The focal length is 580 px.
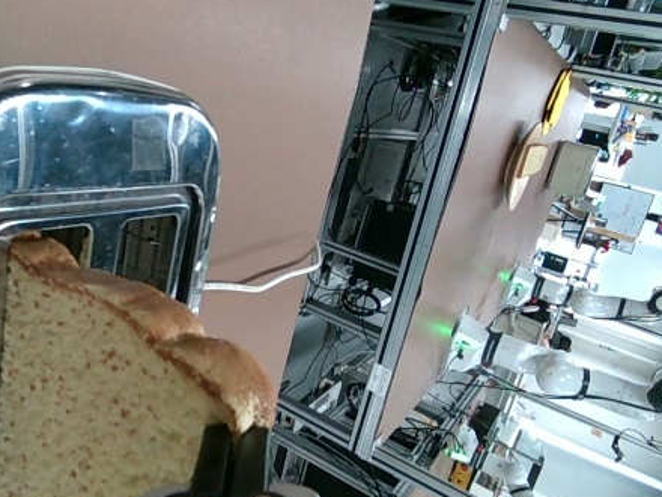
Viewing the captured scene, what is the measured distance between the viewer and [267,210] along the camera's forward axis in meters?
0.688

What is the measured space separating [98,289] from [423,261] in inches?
50.86

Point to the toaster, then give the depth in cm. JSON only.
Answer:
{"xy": [15, 228], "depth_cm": 19.0}

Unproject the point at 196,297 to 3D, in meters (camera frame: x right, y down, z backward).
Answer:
(-0.071, 0.026, -0.300)

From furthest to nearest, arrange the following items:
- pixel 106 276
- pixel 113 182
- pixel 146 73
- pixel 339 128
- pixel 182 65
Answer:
pixel 339 128
pixel 182 65
pixel 146 73
pixel 113 182
pixel 106 276

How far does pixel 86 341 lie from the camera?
173 mm

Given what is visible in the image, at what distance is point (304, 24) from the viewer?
628mm

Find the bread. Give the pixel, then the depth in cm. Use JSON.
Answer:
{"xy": [98, 386], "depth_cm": 17.2}

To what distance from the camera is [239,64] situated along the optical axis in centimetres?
55.5

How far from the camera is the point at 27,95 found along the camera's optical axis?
0.182 metres

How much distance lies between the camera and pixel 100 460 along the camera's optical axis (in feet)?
0.575

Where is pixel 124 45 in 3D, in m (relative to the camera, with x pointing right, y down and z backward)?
(-0.156, -0.153, -0.425)

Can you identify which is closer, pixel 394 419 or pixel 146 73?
pixel 146 73

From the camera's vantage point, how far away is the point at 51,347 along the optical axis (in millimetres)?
181

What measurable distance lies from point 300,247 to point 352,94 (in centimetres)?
21.6

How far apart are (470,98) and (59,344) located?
1.262 m

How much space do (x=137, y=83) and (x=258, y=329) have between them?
56.4 centimetres

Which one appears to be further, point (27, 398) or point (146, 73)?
point (146, 73)

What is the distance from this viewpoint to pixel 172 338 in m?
0.165
